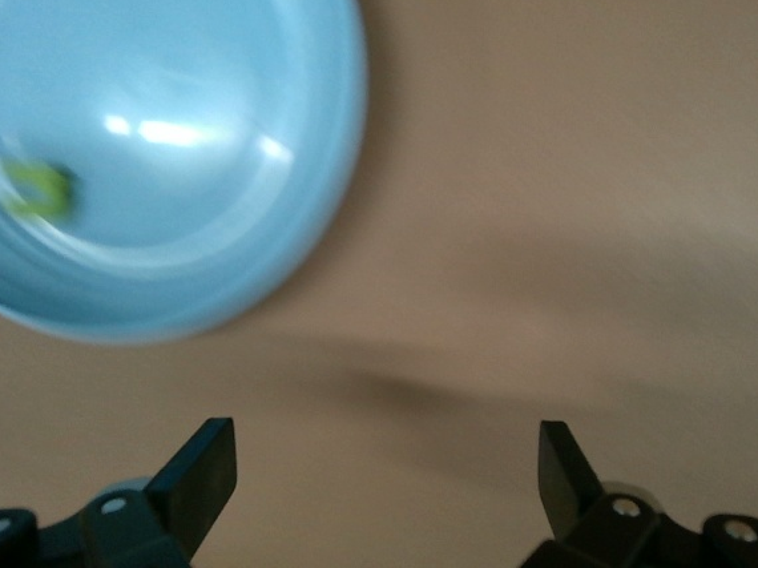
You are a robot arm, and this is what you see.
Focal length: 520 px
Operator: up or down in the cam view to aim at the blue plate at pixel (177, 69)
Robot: up
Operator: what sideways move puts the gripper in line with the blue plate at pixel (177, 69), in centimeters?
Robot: left 8.9
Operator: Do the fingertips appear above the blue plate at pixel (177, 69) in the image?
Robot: no
